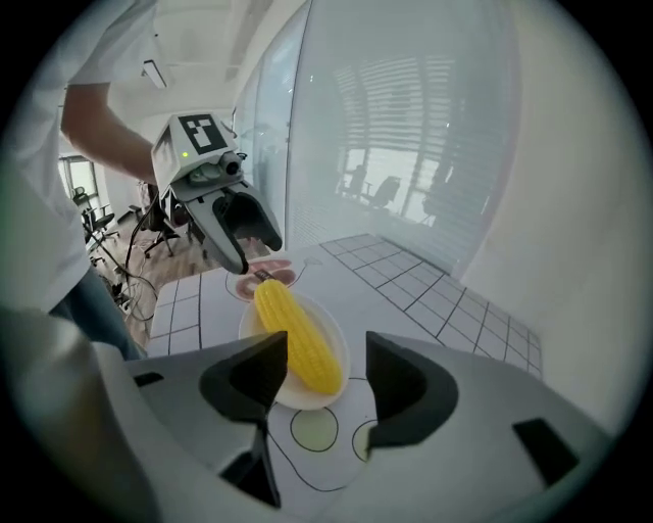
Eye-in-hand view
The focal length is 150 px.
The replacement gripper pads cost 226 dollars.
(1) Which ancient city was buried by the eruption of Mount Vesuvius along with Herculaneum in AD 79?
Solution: Pompeii
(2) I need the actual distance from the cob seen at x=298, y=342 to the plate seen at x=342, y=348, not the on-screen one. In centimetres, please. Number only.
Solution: 6.3
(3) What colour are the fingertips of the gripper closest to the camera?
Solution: The fingertips of the nearest gripper are black.
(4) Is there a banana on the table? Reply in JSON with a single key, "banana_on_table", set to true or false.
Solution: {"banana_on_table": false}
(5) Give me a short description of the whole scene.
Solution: A gripper with black fingertips faces a white table that holds an ear of corn on a plate. On the left, a person in a white top stands by the table with a second gripper at the end of their arm. Behind them are a glass wall and a room with office chairs.
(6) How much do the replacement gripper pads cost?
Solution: 226 dollars
